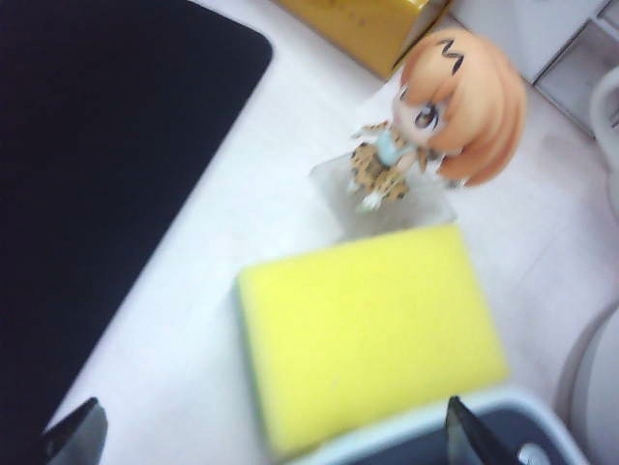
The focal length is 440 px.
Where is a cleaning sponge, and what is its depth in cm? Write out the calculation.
Pixel: (372, 340)
Edge pixels: (250, 370), (479, 286)
Apparent size = sqrt((479 - 250)^2 + (370 - 286)^2) = 244 px
Actual size ≈ 10.3 cm
Distance = focal length * actual size / apparent size = 440 * 10.3 / 244 = 18.6 cm
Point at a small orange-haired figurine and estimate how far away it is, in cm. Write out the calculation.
Pixel: (445, 116)
Edge pixels: (393, 104), (498, 172)
Apparent size = sqrt((498 - 393)^2 + (172 - 104)^2) = 125 px
Actual size ≈ 5.1 cm
Distance = focal length * actual size / apparent size = 440 * 5.1 / 125 = 18.0 cm
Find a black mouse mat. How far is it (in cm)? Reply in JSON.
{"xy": [88, 184], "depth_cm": 20.7}
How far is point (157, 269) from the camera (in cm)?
20.1
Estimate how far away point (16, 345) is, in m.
0.174
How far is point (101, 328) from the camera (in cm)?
18.3
